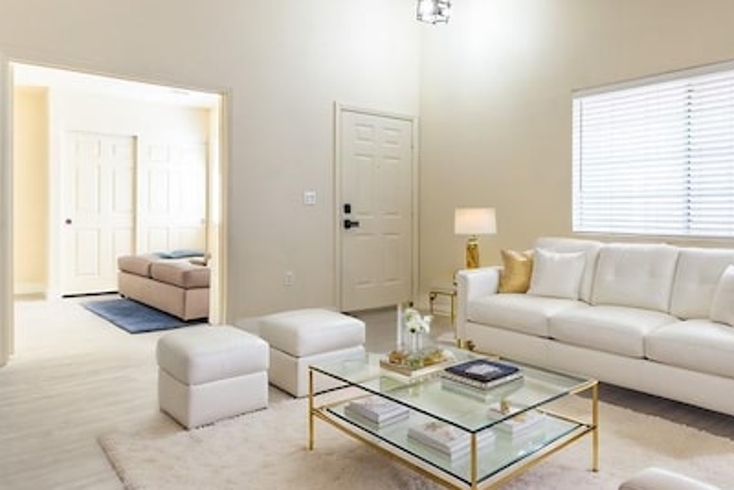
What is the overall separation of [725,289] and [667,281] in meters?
0.48

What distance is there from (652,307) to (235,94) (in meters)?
3.70

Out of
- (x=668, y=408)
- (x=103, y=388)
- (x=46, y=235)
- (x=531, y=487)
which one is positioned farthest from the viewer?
(x=46, y=235)

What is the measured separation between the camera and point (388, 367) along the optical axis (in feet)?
8.96

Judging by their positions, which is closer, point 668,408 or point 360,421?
point 360,421

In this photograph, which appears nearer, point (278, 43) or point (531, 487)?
point (531, 487)

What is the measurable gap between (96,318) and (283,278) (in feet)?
6.83

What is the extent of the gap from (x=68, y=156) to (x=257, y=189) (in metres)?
3.70

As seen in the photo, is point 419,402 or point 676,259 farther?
point 676,259

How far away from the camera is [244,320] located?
17.0 feet

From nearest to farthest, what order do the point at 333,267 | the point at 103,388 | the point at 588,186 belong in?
the point at 103,388, the point at 588,186, the point at 333,267

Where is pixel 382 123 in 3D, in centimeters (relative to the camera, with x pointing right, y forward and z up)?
(18, 596, 127)

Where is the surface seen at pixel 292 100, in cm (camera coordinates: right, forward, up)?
(-66, 533, 134)

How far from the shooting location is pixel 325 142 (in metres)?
5.55

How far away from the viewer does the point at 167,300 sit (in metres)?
6.06

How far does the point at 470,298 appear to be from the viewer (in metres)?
4.11

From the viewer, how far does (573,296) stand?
3980 mm

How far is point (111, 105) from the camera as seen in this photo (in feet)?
25.7

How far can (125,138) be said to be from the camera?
7970mm

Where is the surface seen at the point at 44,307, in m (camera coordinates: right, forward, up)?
(-3.47, 6.84, -0.66)

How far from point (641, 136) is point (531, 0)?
165 cm

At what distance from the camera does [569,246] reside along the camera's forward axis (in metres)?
4.22

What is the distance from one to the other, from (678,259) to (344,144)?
3.29m
